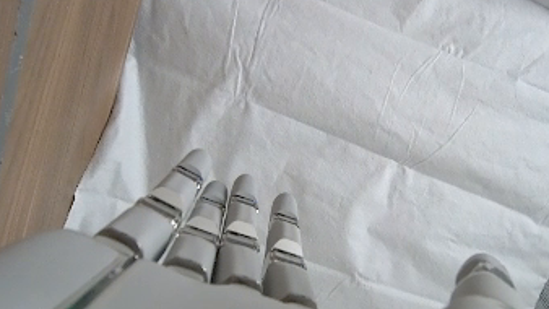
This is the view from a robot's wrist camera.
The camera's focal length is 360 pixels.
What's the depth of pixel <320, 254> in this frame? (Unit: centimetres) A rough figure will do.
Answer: About 65 cm
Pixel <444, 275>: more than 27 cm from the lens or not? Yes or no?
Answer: Yes
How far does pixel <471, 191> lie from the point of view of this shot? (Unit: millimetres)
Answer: About 648 mm
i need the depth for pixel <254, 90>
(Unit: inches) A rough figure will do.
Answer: About 24 in
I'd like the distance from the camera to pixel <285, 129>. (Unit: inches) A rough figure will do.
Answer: About 24 in
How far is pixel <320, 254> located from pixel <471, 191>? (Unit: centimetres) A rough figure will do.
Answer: About 30 cm
